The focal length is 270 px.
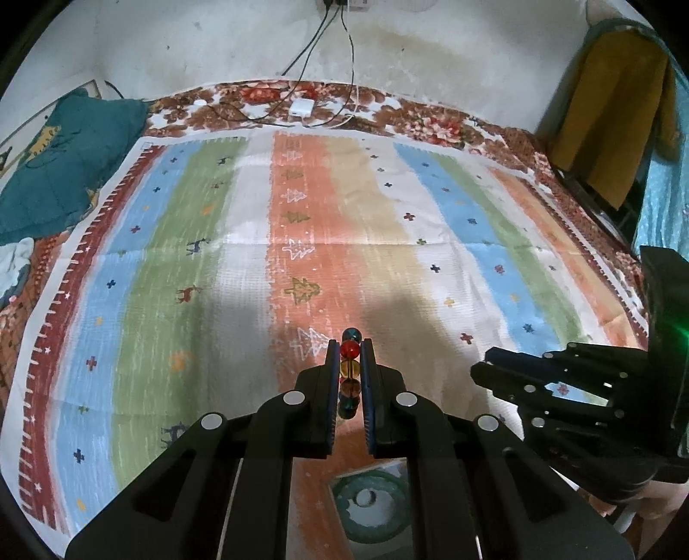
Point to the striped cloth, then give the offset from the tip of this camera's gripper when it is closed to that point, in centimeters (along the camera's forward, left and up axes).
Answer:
[301, 215], offset (26.4, 7.4, 14.2)

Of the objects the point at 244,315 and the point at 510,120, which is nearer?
the point at 244,315

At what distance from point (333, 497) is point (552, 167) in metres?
1.374

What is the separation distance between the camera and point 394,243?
39.3cm

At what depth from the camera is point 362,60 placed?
2.340 feet

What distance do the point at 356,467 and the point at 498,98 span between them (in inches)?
54.42

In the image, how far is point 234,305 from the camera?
27.7cm

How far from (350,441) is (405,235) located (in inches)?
12.17

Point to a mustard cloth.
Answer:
(612, 111)

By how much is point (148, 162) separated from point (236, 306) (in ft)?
1.598

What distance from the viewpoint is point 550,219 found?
642 millimetres

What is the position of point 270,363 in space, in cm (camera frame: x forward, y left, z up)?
(24.6, 7.8, -7.8)

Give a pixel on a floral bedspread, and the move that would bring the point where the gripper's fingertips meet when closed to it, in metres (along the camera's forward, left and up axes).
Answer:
(431, 124), offset (0.657, -0.292, 0.605)

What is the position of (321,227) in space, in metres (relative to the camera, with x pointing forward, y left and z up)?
(0.385, 0.042, 0.085)

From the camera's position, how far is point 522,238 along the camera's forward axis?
499mm

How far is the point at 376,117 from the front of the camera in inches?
28.90

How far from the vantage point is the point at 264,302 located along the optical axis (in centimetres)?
28.8

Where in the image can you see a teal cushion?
(65,160)

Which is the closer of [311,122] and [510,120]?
[311,122]

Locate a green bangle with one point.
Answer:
[370, 504]

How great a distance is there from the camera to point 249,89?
0.688 meters

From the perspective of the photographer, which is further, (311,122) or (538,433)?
(311,122)
